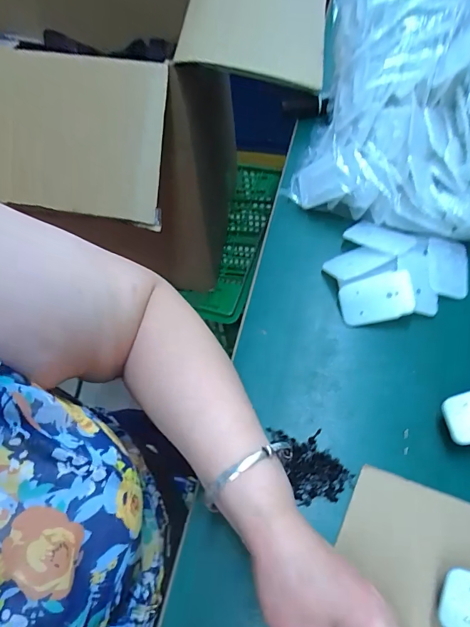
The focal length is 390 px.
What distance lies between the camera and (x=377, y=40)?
458 millimetres

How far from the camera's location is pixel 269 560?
18.1 cm

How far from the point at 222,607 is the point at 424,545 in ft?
0.554

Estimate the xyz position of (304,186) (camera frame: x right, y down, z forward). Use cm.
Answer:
(8.3, -12.8, 47.5)

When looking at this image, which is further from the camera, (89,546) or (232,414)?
(232,414)

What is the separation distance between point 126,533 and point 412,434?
24.9cm

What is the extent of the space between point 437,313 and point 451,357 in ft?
0.166

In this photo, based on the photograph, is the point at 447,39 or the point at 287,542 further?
the point at 447,39

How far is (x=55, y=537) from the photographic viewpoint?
175 millimetres

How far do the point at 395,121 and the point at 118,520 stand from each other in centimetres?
43.7

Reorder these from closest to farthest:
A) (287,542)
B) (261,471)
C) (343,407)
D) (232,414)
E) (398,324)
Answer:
(287,542)
(261,471)
(232,414)
(343,407)
(398,324)

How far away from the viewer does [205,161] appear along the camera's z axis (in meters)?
0.810

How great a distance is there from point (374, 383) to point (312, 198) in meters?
0.223

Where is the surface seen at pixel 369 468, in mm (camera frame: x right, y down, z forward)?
(116, 135, 298)

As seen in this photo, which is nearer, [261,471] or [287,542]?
[287,542]

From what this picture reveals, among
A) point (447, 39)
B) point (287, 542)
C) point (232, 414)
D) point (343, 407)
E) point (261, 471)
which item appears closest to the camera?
point (287, 542)

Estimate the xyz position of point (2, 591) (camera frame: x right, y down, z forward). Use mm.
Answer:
(-105, 127, 157)

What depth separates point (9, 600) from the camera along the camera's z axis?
0.517ft

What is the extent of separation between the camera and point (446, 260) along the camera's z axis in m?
0.408

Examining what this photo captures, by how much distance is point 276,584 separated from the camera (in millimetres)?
174

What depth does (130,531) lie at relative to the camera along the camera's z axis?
21.9cm

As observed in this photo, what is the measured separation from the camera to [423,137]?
1.460 feet

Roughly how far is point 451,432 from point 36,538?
0.306 m
